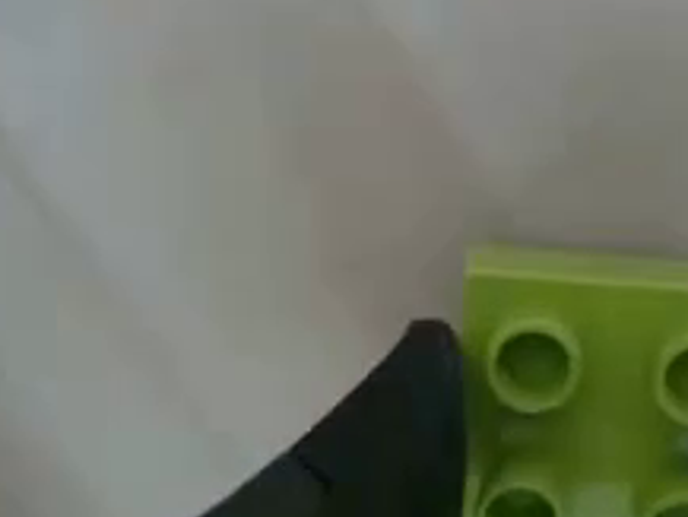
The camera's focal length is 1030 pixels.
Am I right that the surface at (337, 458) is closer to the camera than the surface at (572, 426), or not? yes
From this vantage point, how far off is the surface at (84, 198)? 0.123 meters
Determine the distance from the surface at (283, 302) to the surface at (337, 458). 0.048 meters
